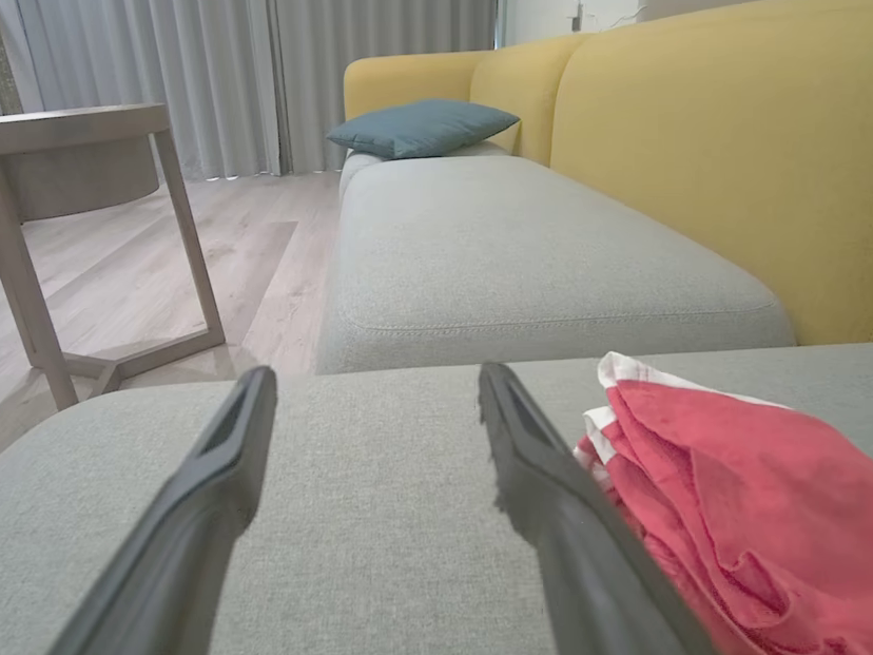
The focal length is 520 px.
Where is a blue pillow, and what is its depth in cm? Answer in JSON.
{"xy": [423, 126], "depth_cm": 160.6}
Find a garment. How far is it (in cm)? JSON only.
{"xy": [764, 523], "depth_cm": 19.0}
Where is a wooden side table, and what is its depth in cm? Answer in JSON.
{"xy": [36, 145], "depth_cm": 76.3}
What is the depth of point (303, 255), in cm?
191.5
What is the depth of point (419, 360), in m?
0.572
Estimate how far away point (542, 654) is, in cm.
20.0
